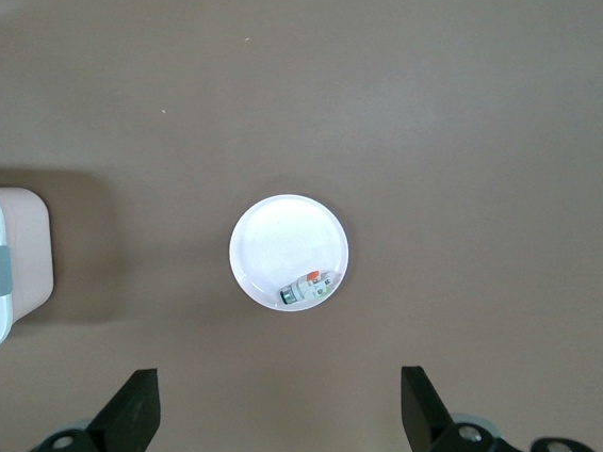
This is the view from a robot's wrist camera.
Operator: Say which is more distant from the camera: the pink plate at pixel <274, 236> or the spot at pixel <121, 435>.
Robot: The pink plate at pixel <274, 236> is deeper.
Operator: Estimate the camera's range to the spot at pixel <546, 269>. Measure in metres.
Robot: Maybe 0.642 metres.
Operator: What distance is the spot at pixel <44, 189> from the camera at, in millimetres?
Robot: I'd estimate 663 millimetres.
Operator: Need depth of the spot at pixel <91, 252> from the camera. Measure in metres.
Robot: Roughly 0.674 metres.
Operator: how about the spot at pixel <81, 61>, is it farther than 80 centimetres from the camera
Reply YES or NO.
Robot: NO
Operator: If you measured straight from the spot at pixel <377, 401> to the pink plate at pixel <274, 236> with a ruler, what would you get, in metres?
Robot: Close to 0.327 metres.
